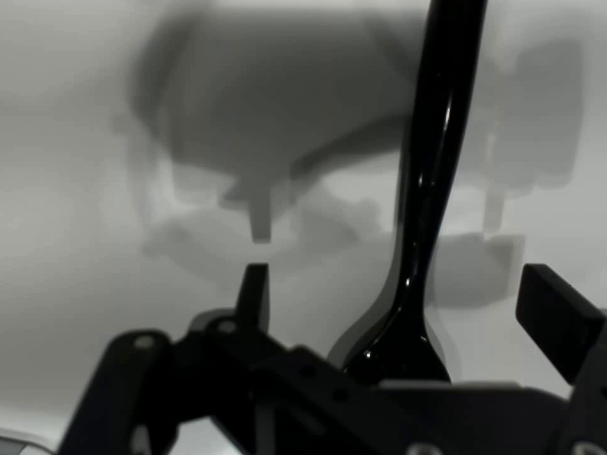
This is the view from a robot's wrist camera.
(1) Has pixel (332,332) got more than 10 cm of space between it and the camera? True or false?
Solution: true
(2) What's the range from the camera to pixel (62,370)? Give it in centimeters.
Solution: about 19.3 cm
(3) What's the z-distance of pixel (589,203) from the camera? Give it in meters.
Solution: about 0.186 m
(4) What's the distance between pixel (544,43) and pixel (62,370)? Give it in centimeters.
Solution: about 22.6 cm
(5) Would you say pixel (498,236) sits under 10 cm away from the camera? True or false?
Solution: false
